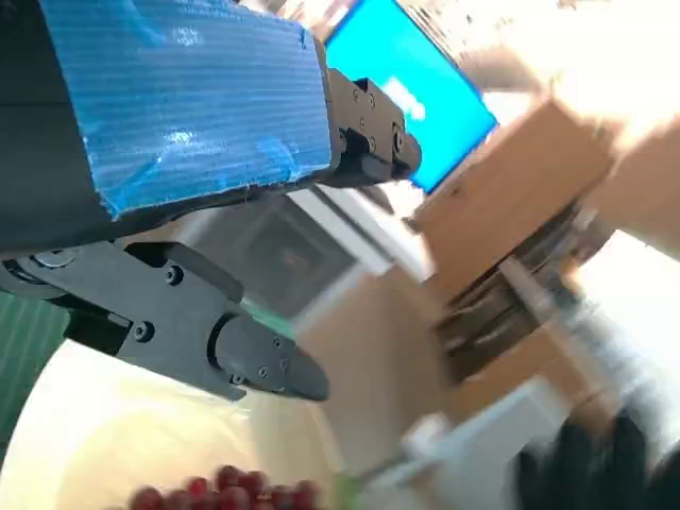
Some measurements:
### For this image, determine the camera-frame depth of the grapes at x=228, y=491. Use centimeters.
Approximately 25.0 cm

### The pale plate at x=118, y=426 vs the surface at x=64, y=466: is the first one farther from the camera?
Yes

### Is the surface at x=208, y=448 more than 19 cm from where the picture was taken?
Yes

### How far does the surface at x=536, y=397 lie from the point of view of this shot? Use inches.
Approximately 33.9 in

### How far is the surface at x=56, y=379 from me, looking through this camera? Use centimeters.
Approximately 23.5 cm

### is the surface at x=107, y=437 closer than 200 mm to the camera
No

